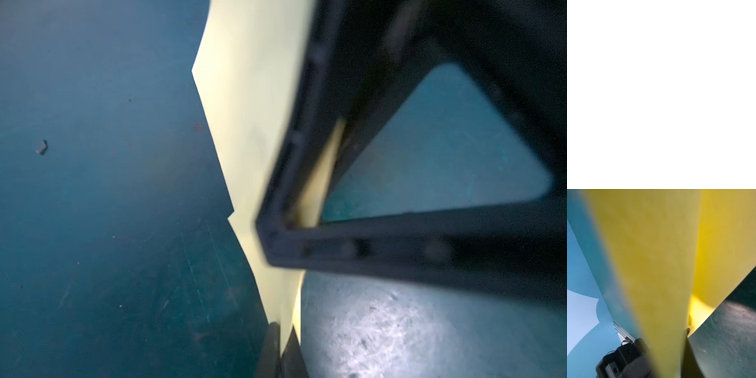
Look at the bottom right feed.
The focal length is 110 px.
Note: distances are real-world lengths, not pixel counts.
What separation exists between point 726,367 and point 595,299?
697mm

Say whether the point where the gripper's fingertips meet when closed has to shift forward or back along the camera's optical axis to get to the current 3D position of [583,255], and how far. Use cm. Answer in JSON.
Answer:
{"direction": "forward", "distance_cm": 51.3}

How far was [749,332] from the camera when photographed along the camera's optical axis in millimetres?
90

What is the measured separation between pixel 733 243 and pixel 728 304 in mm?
53

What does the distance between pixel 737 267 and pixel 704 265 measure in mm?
27

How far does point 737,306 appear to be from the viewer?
0.089 meters

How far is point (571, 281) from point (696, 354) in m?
0.713

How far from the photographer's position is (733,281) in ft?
0.267

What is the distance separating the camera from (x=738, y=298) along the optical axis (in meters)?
0.085

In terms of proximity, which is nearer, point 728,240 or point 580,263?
point 728,240

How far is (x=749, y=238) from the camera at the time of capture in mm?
63

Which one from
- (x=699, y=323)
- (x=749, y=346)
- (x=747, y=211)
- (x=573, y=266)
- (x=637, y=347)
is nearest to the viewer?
(x=747, y=211)

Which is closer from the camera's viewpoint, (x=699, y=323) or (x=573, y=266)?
(x=699, y=323)

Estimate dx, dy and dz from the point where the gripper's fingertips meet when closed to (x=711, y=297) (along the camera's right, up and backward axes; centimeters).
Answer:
(4.1, 3.2, -0.4)

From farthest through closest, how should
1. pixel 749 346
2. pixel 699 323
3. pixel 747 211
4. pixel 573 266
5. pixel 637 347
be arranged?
pixel 573 266, pixel 637 347, pixel 699 323, pixel 749 346, pixel 747 211

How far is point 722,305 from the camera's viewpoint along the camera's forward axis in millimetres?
99

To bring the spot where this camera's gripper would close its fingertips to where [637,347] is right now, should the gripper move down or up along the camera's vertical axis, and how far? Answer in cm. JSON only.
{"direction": "down", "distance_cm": 4.7}

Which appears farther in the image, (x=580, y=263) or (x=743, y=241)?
(x=580, y=263)

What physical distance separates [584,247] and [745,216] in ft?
2.095

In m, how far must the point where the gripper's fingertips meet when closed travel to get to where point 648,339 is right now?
0.021

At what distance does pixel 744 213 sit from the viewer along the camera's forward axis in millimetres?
60

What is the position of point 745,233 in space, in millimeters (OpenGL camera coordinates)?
(56, 31, -63)

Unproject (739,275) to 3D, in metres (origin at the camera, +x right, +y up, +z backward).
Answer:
(0.061, 0.006, -0.077)

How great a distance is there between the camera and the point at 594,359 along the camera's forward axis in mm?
671

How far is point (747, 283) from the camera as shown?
0.076 meters

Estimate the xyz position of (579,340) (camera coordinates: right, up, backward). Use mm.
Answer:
(-426, -281, -628)

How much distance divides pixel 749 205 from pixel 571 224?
734mm
